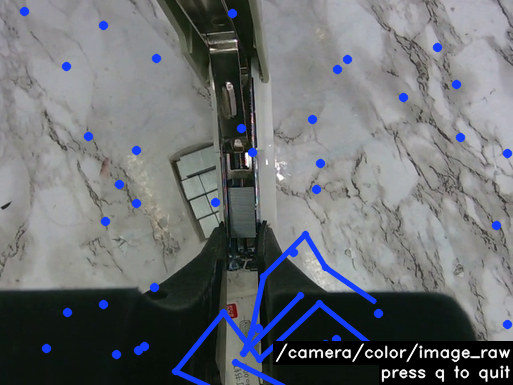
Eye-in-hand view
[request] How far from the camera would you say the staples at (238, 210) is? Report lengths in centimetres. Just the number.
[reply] 14.1
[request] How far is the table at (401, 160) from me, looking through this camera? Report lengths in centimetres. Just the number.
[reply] 20.0
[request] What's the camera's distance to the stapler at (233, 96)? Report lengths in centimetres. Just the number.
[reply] 12.8
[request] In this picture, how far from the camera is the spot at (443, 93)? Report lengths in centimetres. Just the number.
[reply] 20.4
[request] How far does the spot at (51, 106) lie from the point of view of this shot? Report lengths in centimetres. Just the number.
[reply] 20.2
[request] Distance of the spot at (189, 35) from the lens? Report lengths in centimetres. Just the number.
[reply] 11.4
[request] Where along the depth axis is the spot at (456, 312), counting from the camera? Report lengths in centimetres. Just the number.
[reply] 3.3
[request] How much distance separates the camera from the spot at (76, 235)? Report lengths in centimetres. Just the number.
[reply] 19.5
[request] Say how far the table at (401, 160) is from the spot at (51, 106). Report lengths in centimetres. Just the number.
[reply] 22.9
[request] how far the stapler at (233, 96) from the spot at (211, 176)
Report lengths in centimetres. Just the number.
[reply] 7.1
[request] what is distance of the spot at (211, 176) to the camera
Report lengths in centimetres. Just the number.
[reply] 19.0
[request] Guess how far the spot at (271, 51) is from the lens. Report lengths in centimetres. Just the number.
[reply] 20.6
